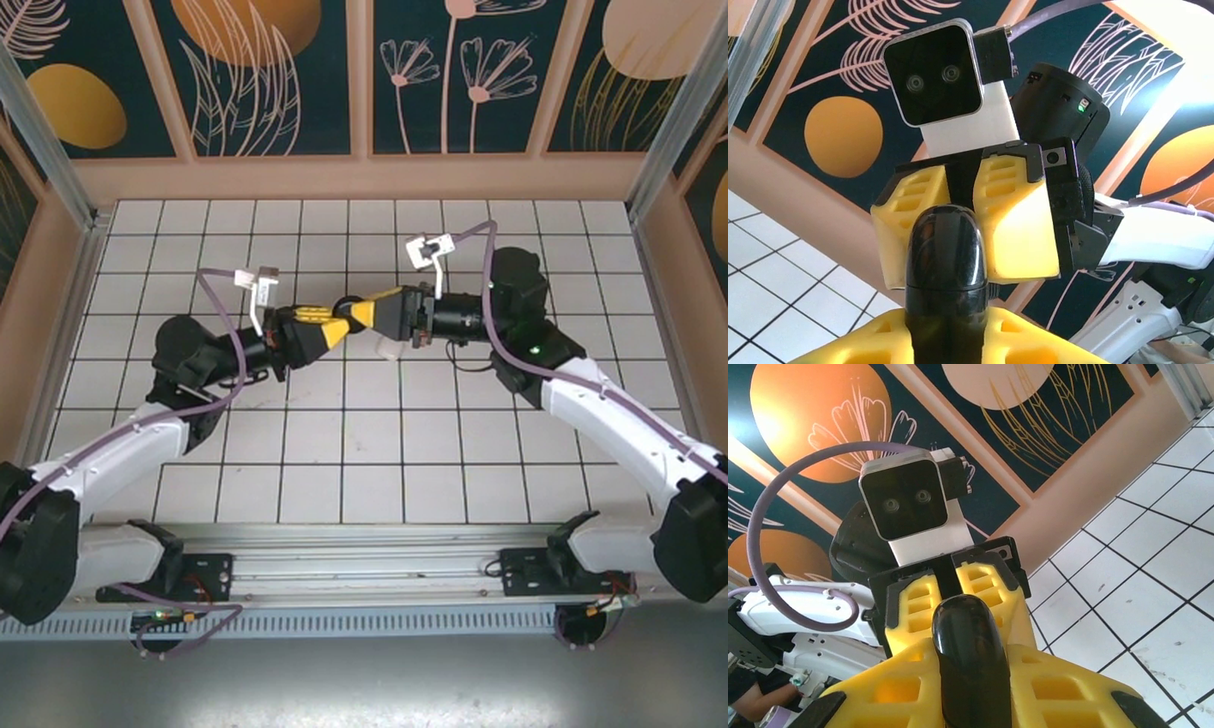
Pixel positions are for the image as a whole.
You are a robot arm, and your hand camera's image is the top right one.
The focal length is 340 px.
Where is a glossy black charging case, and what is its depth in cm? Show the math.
Pixel: (944, 291)
Opposite edges: (905, 297), (988, 297)
Size in pixels = 988 − 905 = 83 px
Physical size ≈ 2.0 cm
Distance = focal length × physical size ÷ size in pixels = 340 × 2.0 ÷ 83 = 8.2 cm
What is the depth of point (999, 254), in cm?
10.0
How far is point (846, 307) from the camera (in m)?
0.609
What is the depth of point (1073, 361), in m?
0.065
